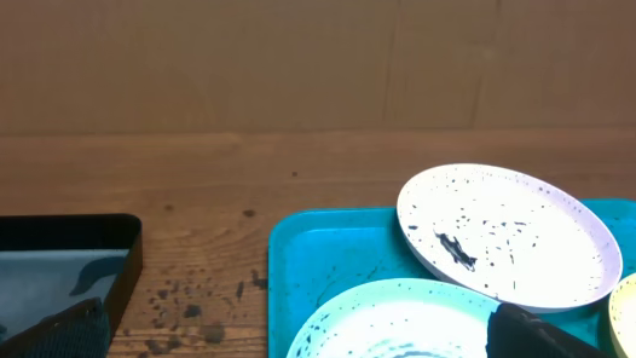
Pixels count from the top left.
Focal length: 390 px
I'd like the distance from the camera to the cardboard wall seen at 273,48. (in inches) 22.2 in.
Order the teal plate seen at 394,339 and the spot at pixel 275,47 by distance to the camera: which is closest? The teal plate seen at 394,339.
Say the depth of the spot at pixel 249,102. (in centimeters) 59.6 cm.
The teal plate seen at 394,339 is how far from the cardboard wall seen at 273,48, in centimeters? 42.9 cm.
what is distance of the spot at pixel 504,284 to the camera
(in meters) 0.327 m.
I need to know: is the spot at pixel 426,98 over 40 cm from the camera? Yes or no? Yes.
